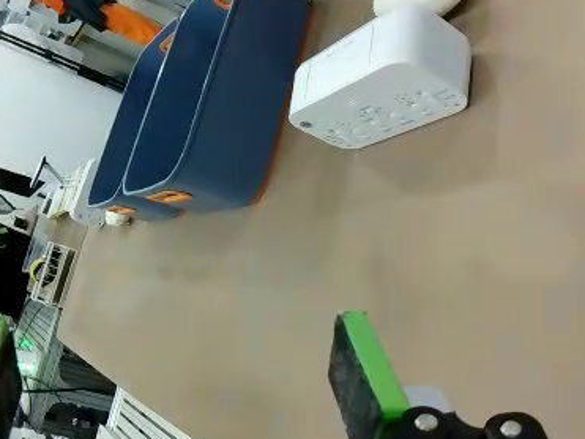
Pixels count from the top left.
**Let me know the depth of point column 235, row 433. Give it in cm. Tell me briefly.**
47.3 centimetres or so.

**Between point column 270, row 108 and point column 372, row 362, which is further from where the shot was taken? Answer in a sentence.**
I'd go with point column 270, row 108.

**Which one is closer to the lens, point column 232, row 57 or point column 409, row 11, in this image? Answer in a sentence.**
That would be point column 409, row 11.

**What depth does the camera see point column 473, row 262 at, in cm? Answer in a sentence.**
The camera is 32.6 centimetres from point column 473, row 262.

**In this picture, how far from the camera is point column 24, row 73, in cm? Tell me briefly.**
Looks like 401.7 centimetres.

